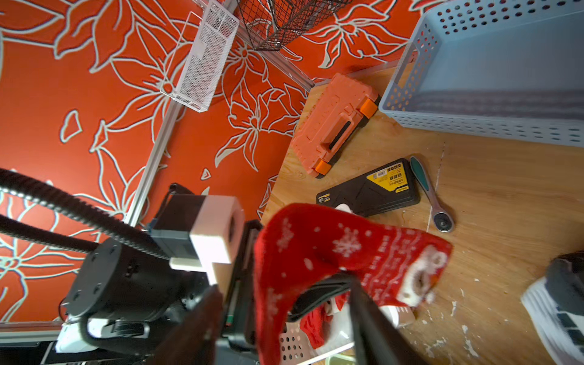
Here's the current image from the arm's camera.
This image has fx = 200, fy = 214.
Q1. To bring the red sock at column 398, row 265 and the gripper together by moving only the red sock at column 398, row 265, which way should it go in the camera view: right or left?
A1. left

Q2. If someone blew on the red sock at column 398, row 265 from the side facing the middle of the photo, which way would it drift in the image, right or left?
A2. right

